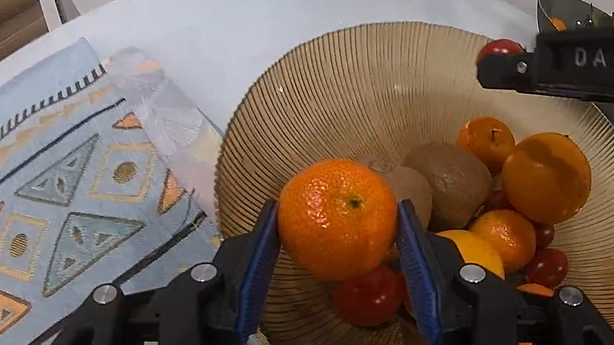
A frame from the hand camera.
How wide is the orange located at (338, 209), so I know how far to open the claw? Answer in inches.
~1.6 inches
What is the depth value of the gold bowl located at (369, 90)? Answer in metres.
~0.248 metres
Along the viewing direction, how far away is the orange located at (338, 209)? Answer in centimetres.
~10.3 centimetres
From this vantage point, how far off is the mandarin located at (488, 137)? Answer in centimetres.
~22.3 centimetres
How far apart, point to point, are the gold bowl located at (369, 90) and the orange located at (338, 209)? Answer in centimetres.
~15.5 centimetres
